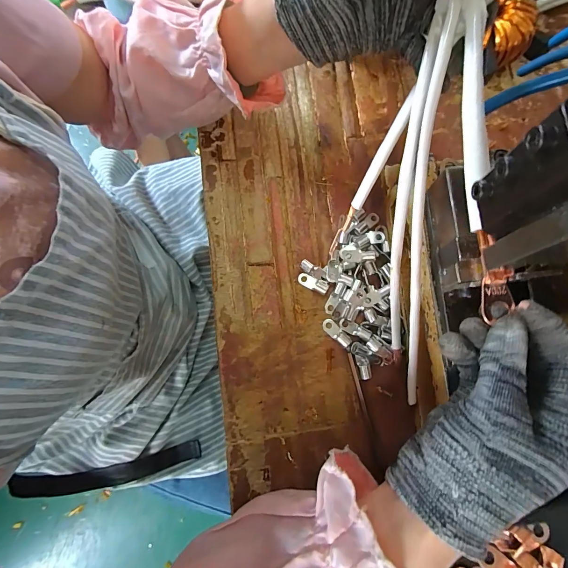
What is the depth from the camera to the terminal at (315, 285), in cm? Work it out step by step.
Edges: (297, 276), (328, 290)
Physical span across the line of sight ~ 3.3 cm
Span in the image = sqrt((328 - 297)**2 + (290 - 276)**2) = 34 px
Focal length ~ 320 px
Distance from the camera = focal length * physical span / span in the image = 320 * 3.3 / 34 = 31.1 cm
